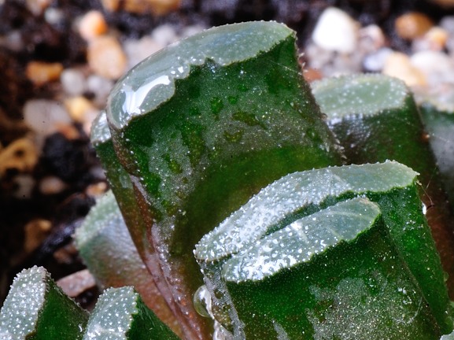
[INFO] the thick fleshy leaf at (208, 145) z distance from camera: 8 cm
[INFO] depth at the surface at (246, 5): 12 cm
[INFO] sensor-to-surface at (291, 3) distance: 12 cm
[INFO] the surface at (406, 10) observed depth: 12 cm
